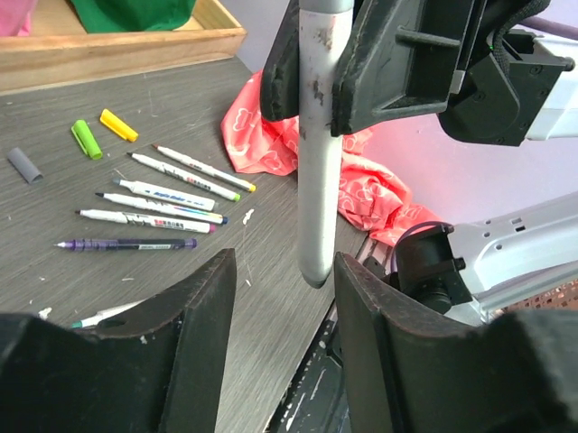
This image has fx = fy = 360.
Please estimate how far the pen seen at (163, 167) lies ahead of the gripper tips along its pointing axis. approx. 20.5 cm
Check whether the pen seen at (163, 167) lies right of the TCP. no
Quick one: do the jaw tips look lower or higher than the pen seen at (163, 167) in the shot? lower
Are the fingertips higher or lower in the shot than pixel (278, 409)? higher
